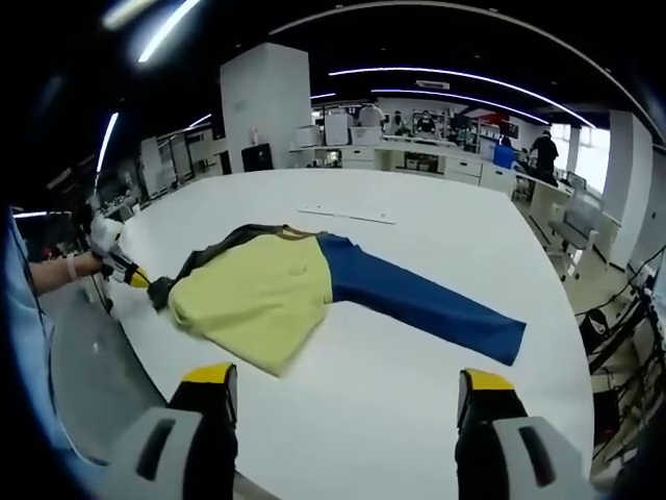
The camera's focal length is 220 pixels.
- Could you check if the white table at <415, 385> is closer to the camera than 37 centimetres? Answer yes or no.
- Yes.
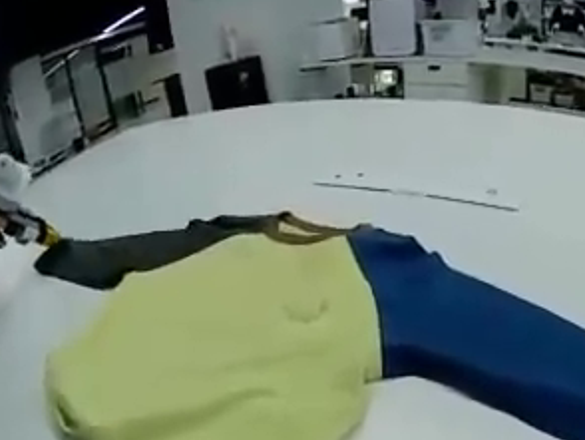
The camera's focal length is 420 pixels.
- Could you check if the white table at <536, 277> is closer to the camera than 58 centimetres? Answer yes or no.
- Yes.
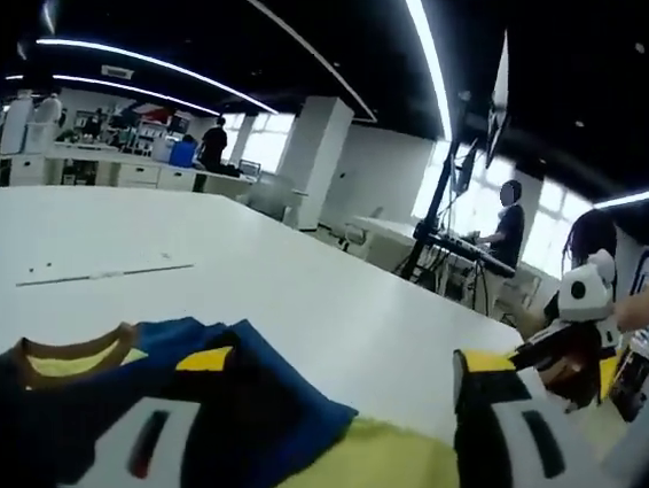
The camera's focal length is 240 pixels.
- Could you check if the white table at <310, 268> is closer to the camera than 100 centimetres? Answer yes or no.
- Yes.
